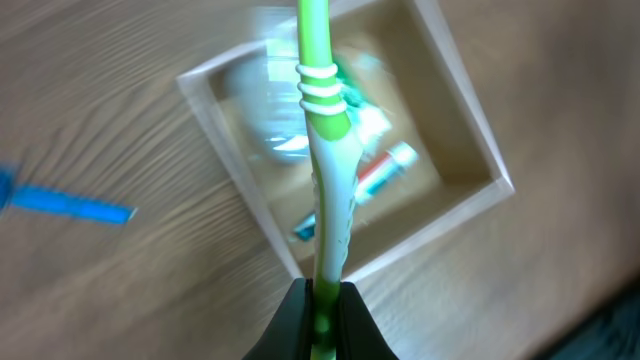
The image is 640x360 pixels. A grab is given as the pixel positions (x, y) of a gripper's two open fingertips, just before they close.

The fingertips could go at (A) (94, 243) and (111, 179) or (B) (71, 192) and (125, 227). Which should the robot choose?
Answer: A

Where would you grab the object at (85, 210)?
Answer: [[82, 227], [91, 188]]

